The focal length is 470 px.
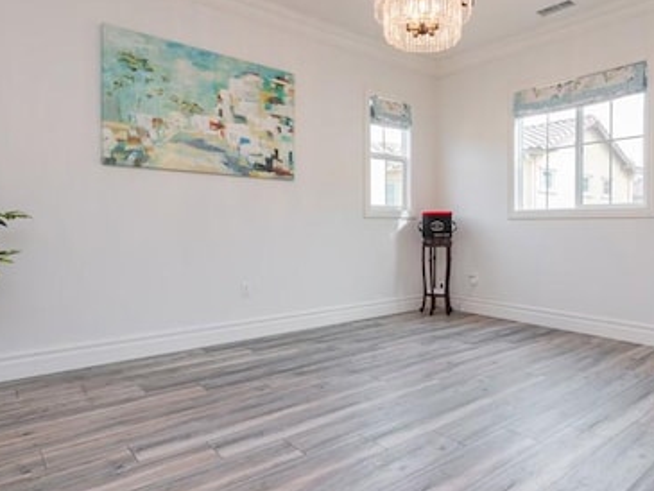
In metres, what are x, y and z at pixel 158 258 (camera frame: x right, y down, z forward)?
(-1.19, 0.09, 3.65)

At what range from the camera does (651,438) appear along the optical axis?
6.39ft

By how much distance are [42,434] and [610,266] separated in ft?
13.0

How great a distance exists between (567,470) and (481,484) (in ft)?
1.21

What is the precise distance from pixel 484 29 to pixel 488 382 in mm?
3240

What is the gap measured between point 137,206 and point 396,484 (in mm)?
2675

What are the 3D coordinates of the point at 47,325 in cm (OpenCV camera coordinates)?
(-173, 49, 329)

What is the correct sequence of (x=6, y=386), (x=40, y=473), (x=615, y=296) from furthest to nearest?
(x=615, y=296) > (x=6, y=386) > (x=40, y=473)

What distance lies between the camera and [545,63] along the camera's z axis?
413cm

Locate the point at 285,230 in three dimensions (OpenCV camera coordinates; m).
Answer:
(-0.33, -0.14, 4.24)

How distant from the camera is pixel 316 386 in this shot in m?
2.83

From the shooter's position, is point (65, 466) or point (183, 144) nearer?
point (65, 466)

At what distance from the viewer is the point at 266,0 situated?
3928 millimetres

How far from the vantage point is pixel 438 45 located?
2.60 metres

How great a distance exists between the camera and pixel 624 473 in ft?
5.53

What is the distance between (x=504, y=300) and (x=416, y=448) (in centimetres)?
298

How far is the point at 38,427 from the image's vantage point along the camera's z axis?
2451 mm

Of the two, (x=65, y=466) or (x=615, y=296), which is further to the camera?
(x=615, y=296)

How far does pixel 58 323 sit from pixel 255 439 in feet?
6.03

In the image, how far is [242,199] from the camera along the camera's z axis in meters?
4.00

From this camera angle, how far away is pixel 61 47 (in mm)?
3273

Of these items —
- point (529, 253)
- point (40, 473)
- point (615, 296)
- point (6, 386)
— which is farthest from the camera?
point (529, 253)

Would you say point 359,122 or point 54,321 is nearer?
point 54,321
